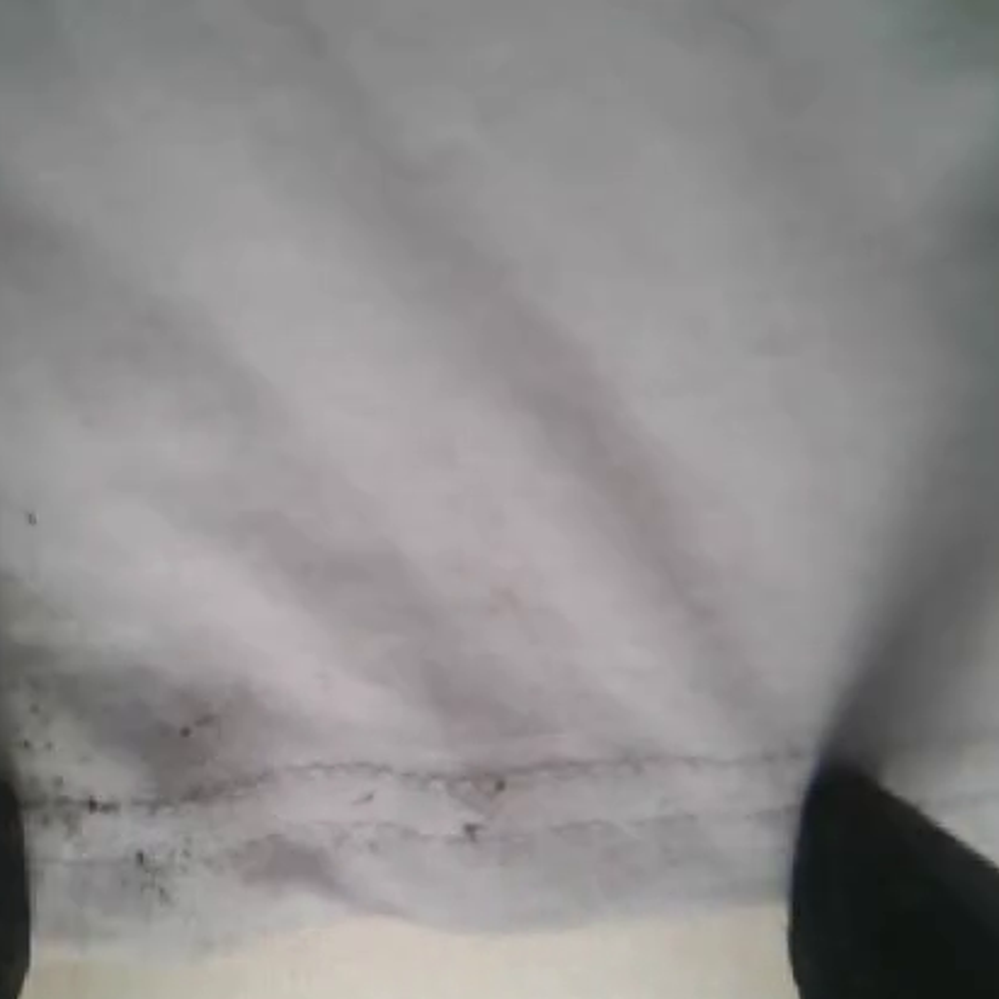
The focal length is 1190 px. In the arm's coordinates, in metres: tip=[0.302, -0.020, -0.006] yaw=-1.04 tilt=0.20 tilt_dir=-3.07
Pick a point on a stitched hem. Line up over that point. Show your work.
Stitched hem: pixel (413, 777)
Spot straight below the gripper: (404, 823)
Gap right in the picture ≈ 0.001 m
Gap up in the picture ≈ 0.005 m
Picture right, in the arm's axes = (cos(yaw), sin(yaw)) = (cos(-1.04), sin(-1.04)) = (0.506, -0.862)
Picture up, in the arm's axes = (-sin(yaw), cos(yaw)) = (0.862, 0.506)
Move = gap right · picture right + gap up · picture up = 0.001 · (0.506, -0.862) + 0.005 · (0.862, 0.506) = (0.005, 0.002) m
Goal = tip + move = (0.302, -0.020) + (0.005, 0.002) = (0.307, -0.018) m
Distance to move = √(0.005² + 0.002²) = 0.005 m
Lined up to begin with (within 0.02 m)? 0.005 < 0.02, so yes
